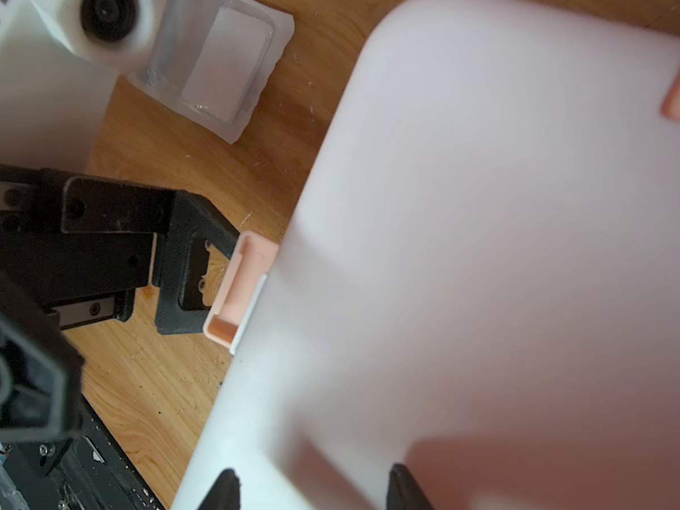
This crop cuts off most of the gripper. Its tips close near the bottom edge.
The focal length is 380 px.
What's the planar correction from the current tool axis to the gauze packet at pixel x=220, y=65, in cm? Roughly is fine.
The gripper should go 8 centimeters left and 9 centimeters up.
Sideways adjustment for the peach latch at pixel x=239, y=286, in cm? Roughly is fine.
About 3 centimeters left, I think.
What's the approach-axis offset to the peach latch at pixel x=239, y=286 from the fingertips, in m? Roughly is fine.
0.07 meters or so.
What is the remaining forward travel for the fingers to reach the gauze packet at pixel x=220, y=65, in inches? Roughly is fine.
11 inches in the pointing direction.
